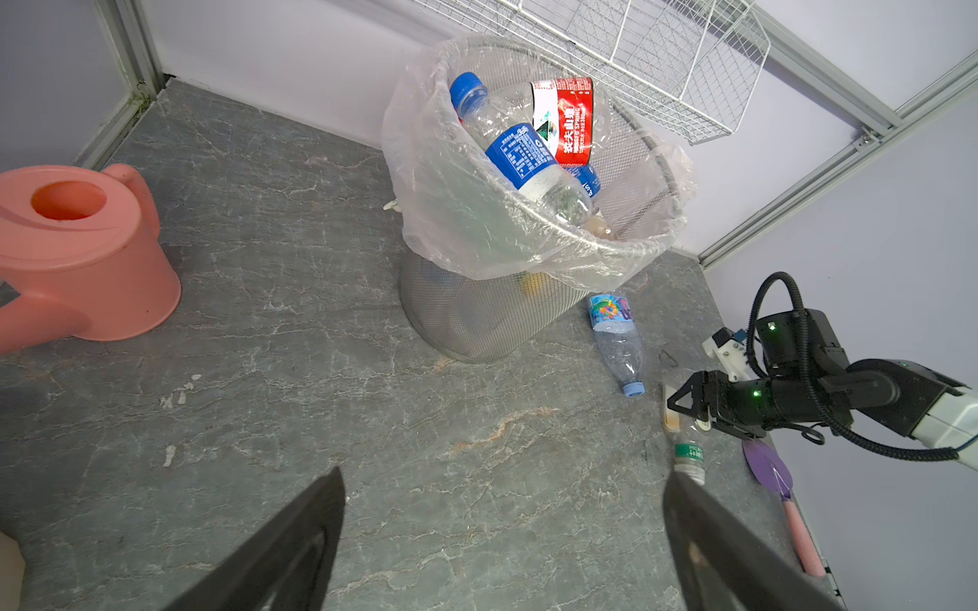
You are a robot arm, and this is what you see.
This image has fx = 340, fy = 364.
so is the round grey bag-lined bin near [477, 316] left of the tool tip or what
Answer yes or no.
yes
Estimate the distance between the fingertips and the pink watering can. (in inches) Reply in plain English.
Roughly 14.2 inches.
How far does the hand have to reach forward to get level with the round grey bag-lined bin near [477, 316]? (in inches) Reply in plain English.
Something like 10.8 inches.
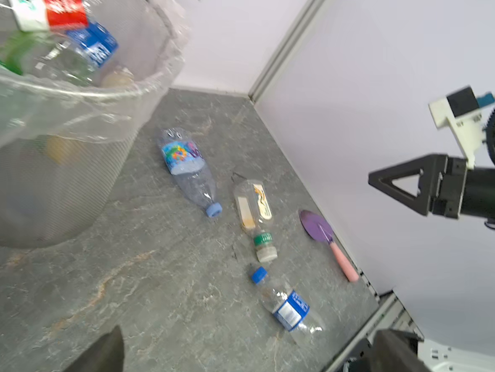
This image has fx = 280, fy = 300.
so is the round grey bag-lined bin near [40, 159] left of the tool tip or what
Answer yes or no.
yes
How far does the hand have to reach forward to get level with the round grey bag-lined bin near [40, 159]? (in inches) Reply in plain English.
Something like 7.5 inches.
